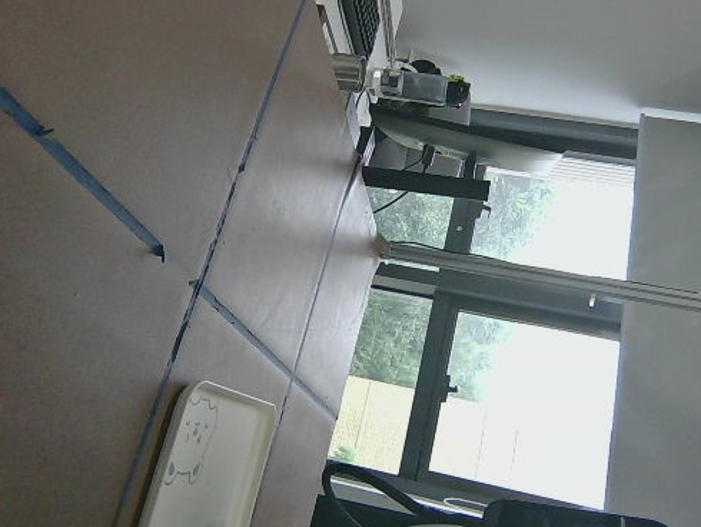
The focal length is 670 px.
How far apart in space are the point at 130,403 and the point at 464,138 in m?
0.695

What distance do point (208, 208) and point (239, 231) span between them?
0.283ft

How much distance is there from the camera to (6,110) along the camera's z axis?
1.252 ft

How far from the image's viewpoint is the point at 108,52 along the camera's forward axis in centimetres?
45.9

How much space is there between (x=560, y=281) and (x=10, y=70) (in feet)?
4.154

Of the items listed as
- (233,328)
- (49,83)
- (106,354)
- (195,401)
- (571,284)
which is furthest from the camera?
(571,284)

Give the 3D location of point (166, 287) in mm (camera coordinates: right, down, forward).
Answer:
(-161, 20, 595)

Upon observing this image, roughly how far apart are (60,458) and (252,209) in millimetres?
344

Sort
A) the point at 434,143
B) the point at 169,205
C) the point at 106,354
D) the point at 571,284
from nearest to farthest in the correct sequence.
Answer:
1. the point at 106,354
2. the point at 169,205
3. the point at 434,143
4. the point at 571,284

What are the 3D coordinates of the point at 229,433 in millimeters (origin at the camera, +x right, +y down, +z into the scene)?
(-143, 201, 807)

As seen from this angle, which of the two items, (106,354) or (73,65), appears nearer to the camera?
(73,65)

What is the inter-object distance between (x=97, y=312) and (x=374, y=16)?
3.684 ft

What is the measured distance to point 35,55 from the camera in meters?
0.395

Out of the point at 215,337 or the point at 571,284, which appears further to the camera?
the point at 571,284

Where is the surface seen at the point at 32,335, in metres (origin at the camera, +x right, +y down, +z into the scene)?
(-0.203, 0.046, 0.438)

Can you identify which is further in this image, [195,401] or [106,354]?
[195,401]

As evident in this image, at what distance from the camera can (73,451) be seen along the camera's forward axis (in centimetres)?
50.6

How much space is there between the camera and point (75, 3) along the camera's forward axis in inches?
16.44

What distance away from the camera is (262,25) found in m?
0.691

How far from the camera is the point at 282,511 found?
43.35 inches

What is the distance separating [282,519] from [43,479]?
27.27 inches

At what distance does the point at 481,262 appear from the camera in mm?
1446

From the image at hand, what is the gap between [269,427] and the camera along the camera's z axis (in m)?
0.927
